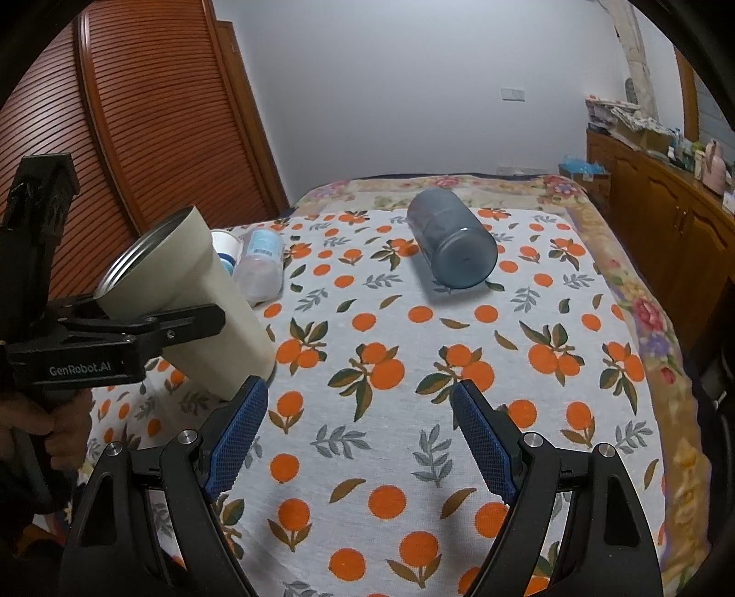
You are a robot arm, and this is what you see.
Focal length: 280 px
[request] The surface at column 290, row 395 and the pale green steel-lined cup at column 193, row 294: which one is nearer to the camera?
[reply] The pale green steel-lined cup at column 193, row 294
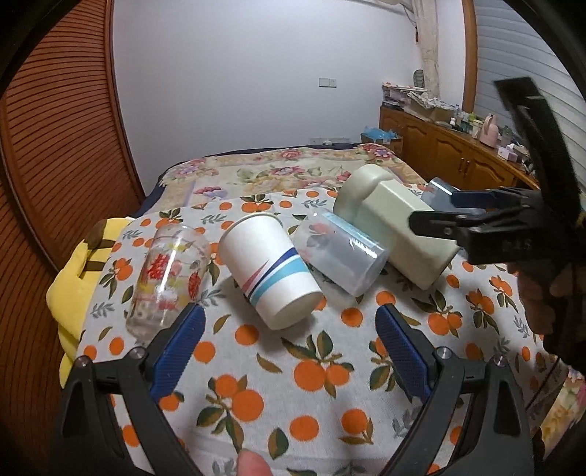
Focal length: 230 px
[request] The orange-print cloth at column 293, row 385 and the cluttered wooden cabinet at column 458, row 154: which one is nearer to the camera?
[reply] The orange-print cloth
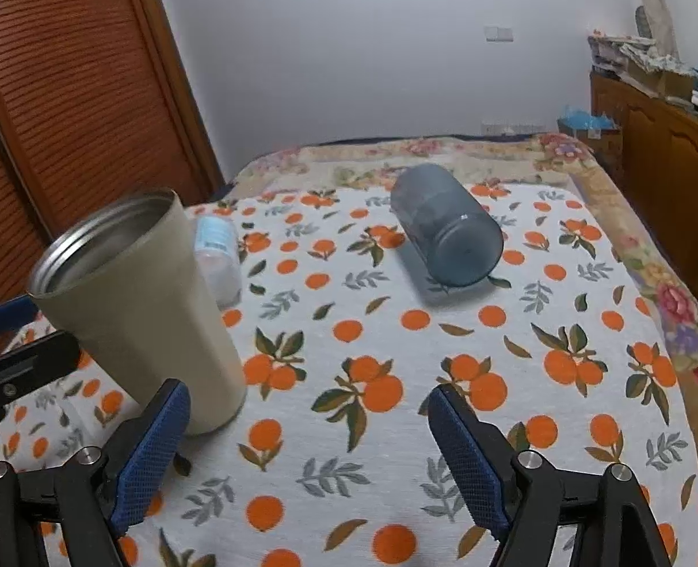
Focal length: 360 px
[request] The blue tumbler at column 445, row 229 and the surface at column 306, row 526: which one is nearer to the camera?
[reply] The surface at column 306, row 526
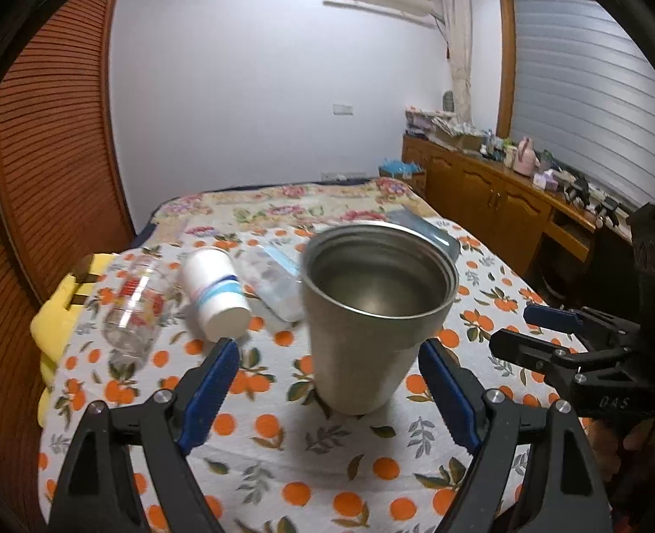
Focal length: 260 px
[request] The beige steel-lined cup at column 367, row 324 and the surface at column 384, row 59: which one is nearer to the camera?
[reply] The beige steel-lined cup at column 367, row 324
